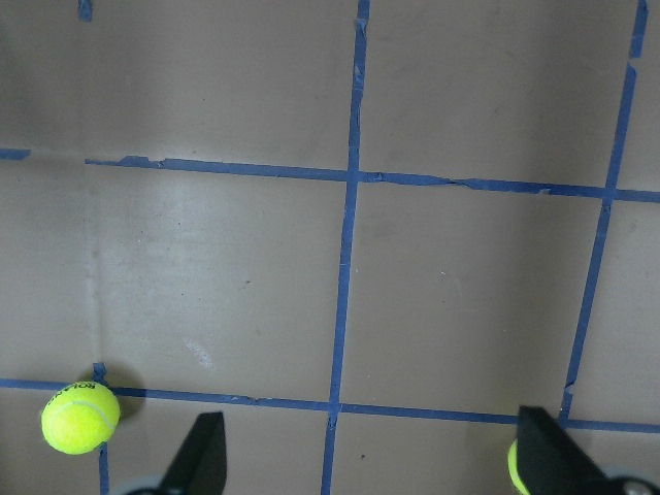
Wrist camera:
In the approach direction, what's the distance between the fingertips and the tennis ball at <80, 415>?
27.2 centimeters from the fingertips.
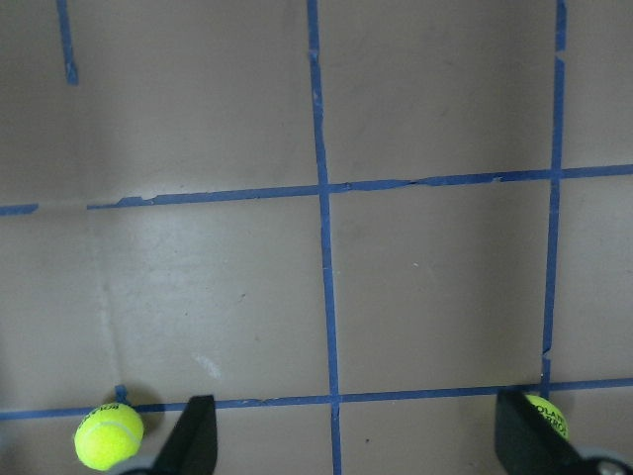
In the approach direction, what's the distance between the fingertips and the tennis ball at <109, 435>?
29.7 centimeters from the fingertips.
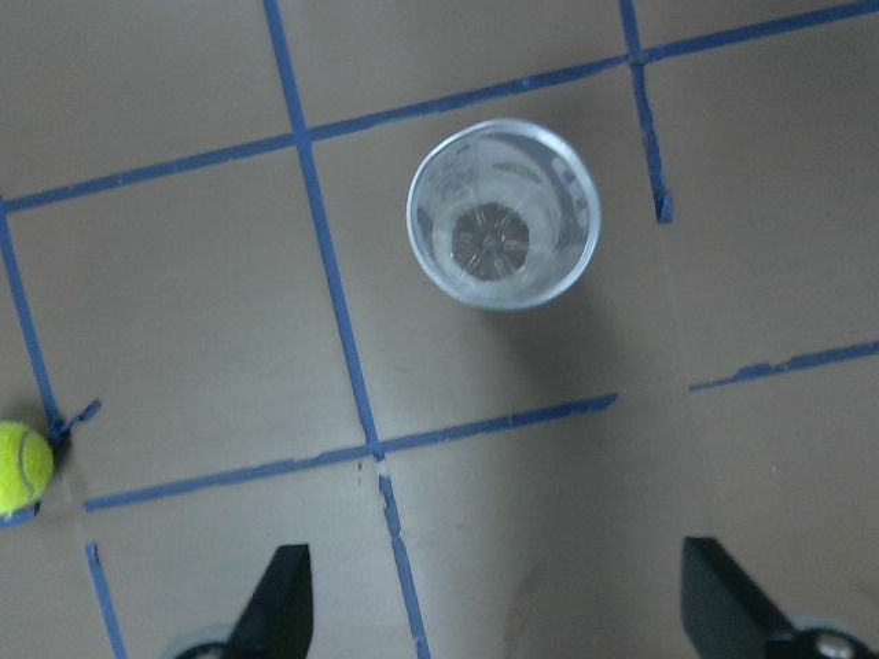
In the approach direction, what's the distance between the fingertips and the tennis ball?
28.1 centimeters from the fingertips.
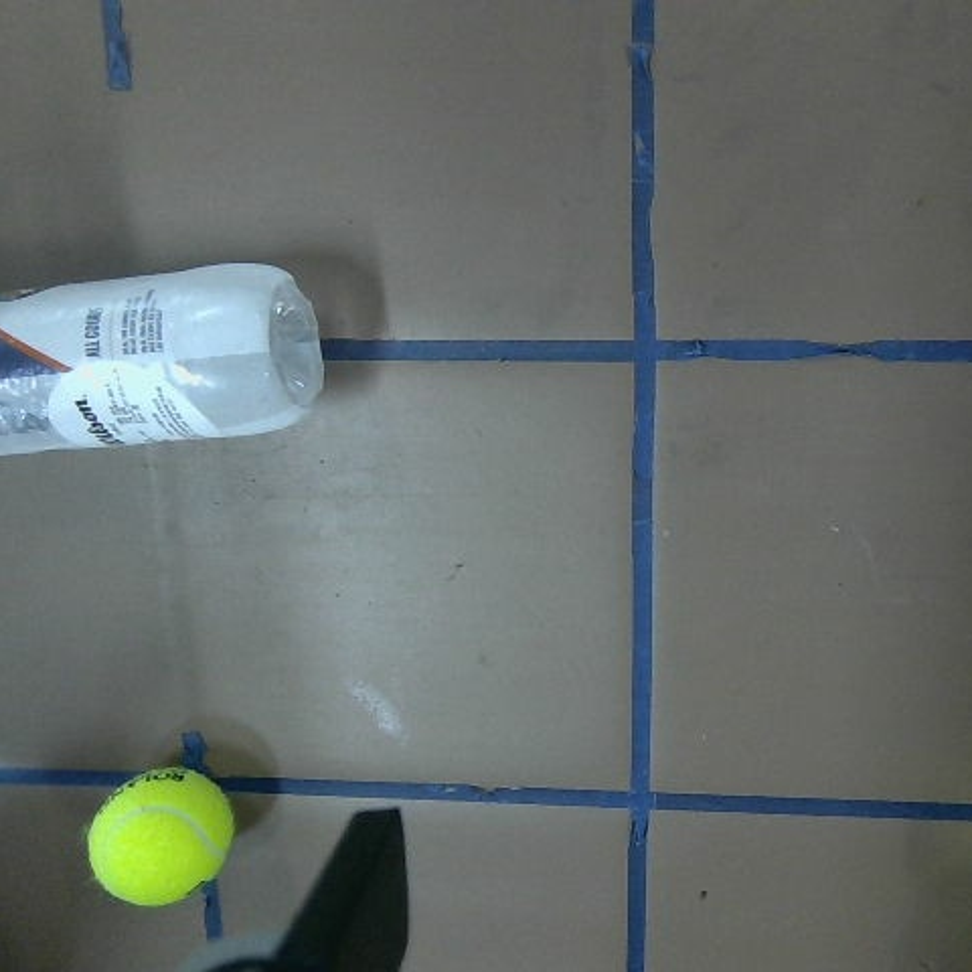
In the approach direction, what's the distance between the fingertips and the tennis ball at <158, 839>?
28.8 centimeters from the fingertips.
